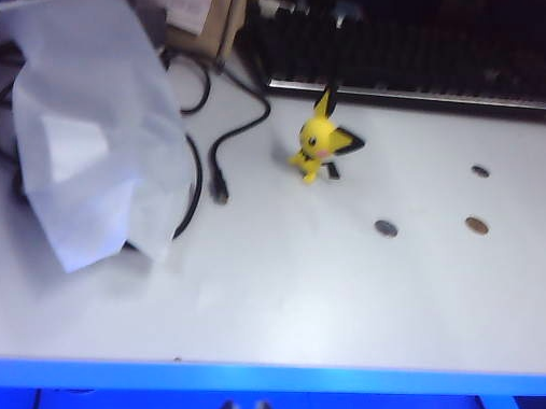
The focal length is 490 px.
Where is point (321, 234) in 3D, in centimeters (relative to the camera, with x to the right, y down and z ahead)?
(3.6, 2.2, 35.6)

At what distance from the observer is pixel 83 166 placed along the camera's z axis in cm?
29.7

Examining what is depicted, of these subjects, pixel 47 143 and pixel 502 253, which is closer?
pixel 47 143

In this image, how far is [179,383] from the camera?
25.1 cm

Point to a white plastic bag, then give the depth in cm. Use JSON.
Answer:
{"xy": [93, 128], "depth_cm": 33.4}

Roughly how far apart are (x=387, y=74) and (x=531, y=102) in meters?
0.207

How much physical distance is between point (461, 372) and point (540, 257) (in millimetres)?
165

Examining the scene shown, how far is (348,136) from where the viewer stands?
37.3 cm

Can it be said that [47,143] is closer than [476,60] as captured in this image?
Yes

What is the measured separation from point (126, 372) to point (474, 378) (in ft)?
0.667

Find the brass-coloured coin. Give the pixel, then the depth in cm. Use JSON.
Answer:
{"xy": [478, 225], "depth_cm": 41.7}

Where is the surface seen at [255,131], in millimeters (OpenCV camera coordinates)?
(-15, -64, 436)

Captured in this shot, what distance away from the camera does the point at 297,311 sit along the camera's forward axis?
0.297 m

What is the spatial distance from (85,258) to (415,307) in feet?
0.682

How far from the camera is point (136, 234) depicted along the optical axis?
0.275 meters

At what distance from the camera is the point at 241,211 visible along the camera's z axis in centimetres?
35.2

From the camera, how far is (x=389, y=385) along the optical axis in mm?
277

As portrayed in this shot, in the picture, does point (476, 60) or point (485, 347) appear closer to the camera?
point (485, 347)

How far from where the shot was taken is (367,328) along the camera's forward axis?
0.300 metres

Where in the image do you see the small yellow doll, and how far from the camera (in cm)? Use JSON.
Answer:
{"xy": [323, 145], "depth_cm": 37.5}
